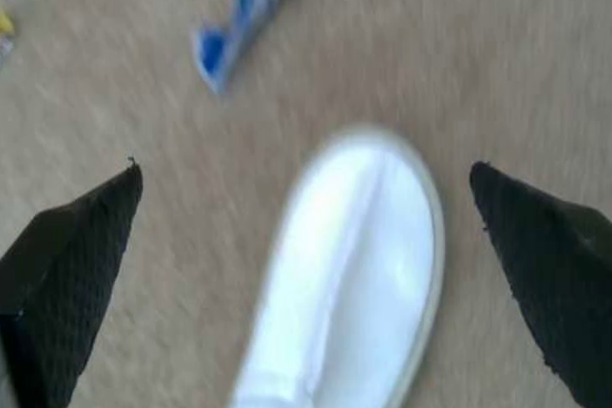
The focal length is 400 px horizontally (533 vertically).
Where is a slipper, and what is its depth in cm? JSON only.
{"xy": [348, 300], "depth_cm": 23.9}
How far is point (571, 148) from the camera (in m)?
0.234
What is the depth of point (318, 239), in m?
0.251
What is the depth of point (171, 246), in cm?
32.6
